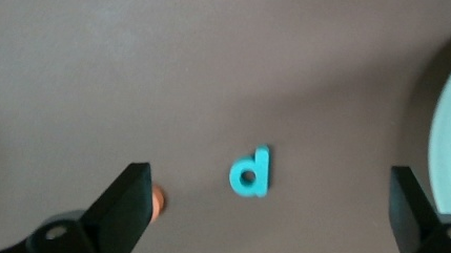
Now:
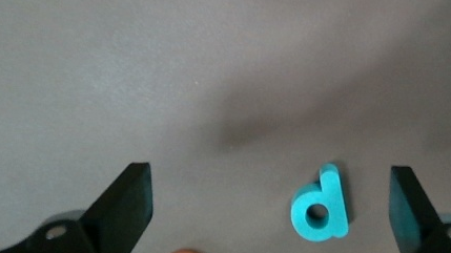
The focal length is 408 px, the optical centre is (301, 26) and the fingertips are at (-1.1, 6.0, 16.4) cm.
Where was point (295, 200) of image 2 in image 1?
[234, 164]
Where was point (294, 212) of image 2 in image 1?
[232, 172]
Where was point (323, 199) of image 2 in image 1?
[254, 168]
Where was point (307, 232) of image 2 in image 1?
[238, 188]
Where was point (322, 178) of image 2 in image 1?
[256, 154]
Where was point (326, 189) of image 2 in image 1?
[258, 161]
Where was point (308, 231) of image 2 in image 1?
[239, 187]
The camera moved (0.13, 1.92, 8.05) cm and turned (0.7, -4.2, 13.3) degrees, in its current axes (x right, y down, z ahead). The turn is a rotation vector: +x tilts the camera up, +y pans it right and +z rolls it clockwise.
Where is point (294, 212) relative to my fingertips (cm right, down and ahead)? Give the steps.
Same point in image 1: (232, 172)
Lens distortion: small
Without the rotation = (232, 172) rotated by (-0.7, 4.2, -13.3) degrees = (298, 185)
Disparity in y = 185 − 212 = -27 px
Pixels from centre = 185 − 26 = 159 px
Depth = (focal length × move down − pixels from centre × move ahead) / disparity = (408 × 1.92 − 159 × 8.05) / (-27) = (783.36 − 1279.95) / (-27) = -496.59 / (-27) = 18.4 cm
Right of the camera = (x − centre x) × depth / focal length = (294 − 301) × 18.4 / 408 = -0.3 cm
Down from the camera = (y − centre y) × depth / focal length = (212 − 26) × 18.4 / 408 = 8.4 cm
From the fingertips = (right, down, depth) − fingertips = (-0.3, 8.4, 18.4) − (-1.1, 6.0, 16.4) = (0.8, 2.4, 2.0) cm
Between the fingers? no
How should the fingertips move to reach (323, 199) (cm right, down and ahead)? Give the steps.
Same point in image 1: (254, 168)
Lens distortion: small, but the shift is too small to rely on once the turn is undone
Depth ≈ 17.8 cm
Right of the camera = (x − centre x) × depth / focal length = (323 − 301) × 17.8 / 408 = 1.0 cm
Down from the camera = (y − centre y) × depth / focal length = (199 − 26) × 17.8 / 408 = 7.5 cm
From the fingertips = (right, down, depth) − fingertips = (1.0, 7.5, 17.8) − (-1.1, 6.0, 16.4) = (2.1, 1.5, 1.4) cm
Between the fingers? no
